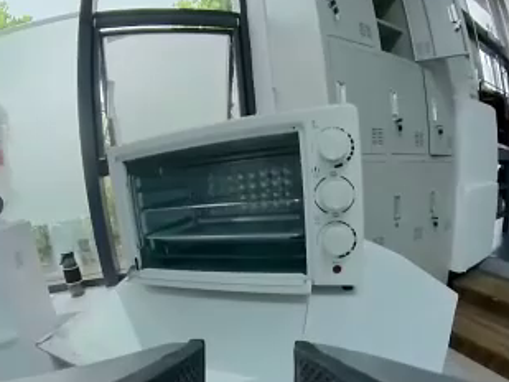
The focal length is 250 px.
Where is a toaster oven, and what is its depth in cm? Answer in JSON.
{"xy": [252, 203], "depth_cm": 61.0}
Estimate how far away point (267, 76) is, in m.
1.171
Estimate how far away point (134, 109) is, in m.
1.314
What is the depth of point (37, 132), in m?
1.089
